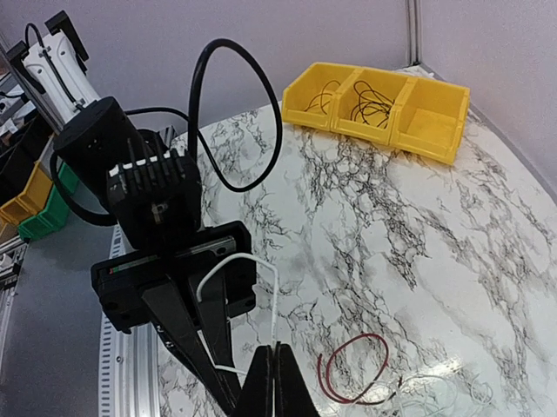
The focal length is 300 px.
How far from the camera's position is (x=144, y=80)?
2.207ft

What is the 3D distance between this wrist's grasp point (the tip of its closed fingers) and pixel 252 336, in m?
0.318

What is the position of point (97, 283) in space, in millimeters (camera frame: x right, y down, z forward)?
(-100, 44, 148)

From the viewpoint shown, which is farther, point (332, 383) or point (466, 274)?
point (466, 274)

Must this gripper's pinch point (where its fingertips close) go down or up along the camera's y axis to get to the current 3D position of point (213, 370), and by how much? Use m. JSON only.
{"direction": "down", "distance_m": 0.028}

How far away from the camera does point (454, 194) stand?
433 mm

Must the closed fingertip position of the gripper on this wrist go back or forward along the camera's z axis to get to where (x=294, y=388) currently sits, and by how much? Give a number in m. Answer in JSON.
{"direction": "back", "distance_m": 0.027}

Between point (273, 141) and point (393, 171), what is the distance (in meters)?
0.262

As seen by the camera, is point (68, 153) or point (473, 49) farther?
point (473, 49)

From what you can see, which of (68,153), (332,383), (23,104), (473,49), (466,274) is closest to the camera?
(68,153)

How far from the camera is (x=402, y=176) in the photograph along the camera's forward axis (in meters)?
0.483

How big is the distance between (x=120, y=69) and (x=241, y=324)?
2.146 ft

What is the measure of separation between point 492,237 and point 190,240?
0.429 metres

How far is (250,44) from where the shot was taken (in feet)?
2.184

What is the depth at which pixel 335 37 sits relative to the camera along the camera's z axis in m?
0.686

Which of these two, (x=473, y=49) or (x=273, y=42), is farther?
(x=273, y=42)

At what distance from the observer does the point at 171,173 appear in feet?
0.373

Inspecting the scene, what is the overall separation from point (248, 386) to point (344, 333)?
0.326 metres

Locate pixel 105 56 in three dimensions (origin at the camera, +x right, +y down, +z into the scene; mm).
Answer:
(-407, -368, 597)

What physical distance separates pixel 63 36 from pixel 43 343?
573mm

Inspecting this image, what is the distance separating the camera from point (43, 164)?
2.082 ft

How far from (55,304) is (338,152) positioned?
677mm

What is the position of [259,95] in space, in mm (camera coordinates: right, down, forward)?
(-31, -297, 764)

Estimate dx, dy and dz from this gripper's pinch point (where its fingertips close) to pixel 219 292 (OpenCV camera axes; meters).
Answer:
(-0.029, -0.006, 0.061)

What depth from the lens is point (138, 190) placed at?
0.108 m

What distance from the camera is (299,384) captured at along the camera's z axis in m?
0.069

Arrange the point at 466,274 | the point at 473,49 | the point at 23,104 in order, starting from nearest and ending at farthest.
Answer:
the point at 466,274 < the point at 473,49 < the point at 23,104
